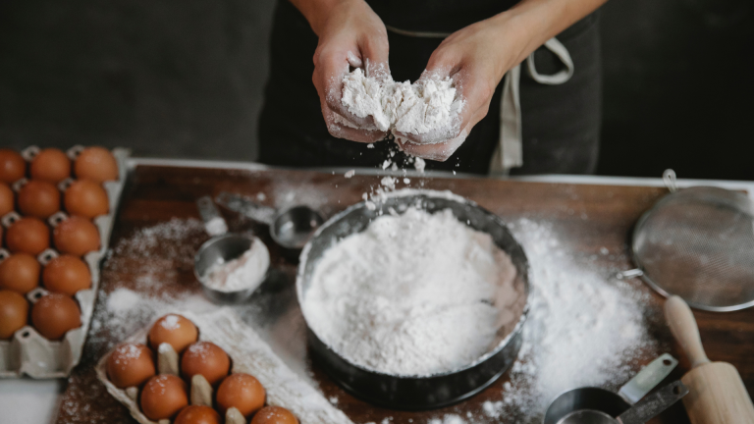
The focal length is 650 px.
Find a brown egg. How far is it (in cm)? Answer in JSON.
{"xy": [55, 315], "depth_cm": 61.6}
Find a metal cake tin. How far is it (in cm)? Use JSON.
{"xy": [431, 383], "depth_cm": 55.5}
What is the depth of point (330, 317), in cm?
62.3
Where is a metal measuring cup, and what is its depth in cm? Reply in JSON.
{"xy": [277, 220], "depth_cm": 71.4}
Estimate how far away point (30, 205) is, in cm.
70.6
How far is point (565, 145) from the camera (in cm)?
77.1
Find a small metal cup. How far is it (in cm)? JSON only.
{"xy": [222, 253], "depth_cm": 69.6}
